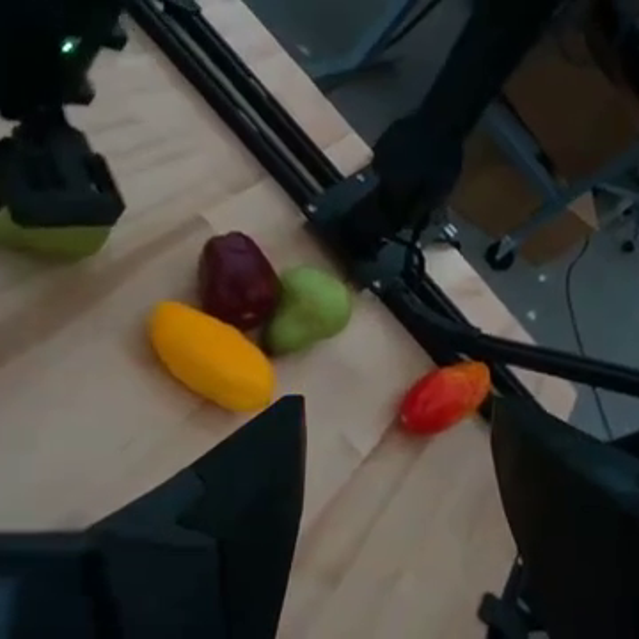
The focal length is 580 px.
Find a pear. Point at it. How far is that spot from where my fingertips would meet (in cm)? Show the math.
Where the fingertips would meet: at (405, 425), depth ≈ 11.0 cm
Pear: at (315, 309), depth ≈ 50.9 cm
Forward = object depth − fingertip depth = 50.9 − 11.0 = 39.9 cm
Right of the fingertips ≈ -4.3 cm
Down from the fingertips ≈ -3.2 cm
Straight-line distance = √(forward² + right² + down²) = √(39.9² + (-4.3)² + (-3.2)²) = 40.3 cm
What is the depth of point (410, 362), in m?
0.638
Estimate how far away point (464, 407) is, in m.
0.583
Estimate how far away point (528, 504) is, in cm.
8.9
